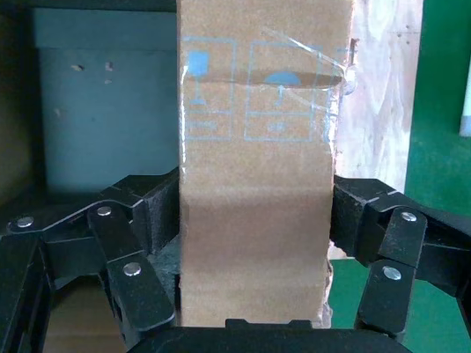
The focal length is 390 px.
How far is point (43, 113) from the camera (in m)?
0.435
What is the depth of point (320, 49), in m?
0.117
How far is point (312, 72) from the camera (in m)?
0.119
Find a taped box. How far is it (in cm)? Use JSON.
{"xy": [264, 0], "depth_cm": 11.3}
